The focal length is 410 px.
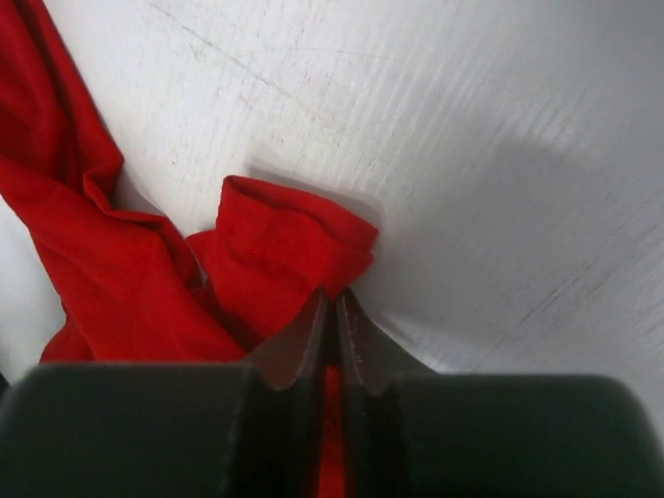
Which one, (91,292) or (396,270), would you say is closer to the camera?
(396,270)

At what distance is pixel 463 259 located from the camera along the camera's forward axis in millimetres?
122

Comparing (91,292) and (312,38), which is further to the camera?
(91,292)

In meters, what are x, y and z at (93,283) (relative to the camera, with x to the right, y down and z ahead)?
(-0.130, 0.016, 0.218)

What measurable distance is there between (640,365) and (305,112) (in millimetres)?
123

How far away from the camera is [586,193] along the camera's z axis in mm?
100

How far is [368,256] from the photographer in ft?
0.444

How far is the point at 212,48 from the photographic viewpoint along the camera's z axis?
15.3 cm

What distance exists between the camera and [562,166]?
0.101 meters

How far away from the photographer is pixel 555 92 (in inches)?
3.85

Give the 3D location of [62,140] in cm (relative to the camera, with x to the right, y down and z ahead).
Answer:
(-14.5, -6.1, 21.5)

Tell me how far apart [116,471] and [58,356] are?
283 millimetres

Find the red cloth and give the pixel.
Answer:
(280, 259)

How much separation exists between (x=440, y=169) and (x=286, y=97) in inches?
2.38

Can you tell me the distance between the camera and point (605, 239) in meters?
0.100

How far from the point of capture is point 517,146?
105 mm

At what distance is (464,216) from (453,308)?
0.030 metres

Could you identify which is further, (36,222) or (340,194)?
(36,222)
